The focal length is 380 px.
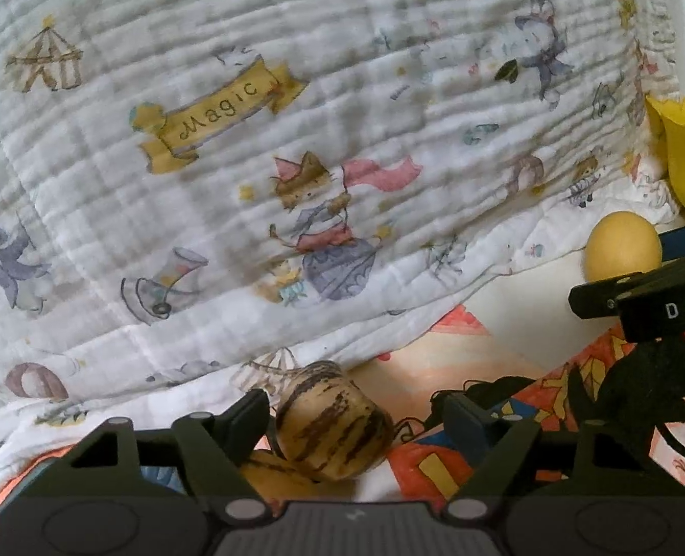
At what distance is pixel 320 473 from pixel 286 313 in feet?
0.266

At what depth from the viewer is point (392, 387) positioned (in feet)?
0.626

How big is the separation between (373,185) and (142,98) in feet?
0.365

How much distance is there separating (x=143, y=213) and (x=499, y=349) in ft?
0.627

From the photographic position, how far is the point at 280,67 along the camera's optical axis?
13.6cm

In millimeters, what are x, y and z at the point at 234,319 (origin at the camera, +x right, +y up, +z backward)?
(-53, -20, -178)

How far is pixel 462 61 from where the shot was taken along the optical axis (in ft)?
0.528

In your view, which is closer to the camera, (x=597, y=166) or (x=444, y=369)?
(x=444, y=369)

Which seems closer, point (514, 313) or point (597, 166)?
point (514, 313)

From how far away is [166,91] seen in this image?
12.4 cm

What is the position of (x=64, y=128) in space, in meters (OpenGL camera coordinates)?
(-0.111, 0.062, -0.112)

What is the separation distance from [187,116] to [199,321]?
0.095m

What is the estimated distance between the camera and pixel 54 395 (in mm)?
159

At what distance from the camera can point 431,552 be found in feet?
0.140

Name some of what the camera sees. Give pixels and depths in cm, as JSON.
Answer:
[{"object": "white quilted blanket", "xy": [302, 158], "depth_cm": 15.8}]

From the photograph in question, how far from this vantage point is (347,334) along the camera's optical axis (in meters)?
0.200

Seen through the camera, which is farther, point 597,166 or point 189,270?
point 597,166

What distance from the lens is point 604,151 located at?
238 millimetres
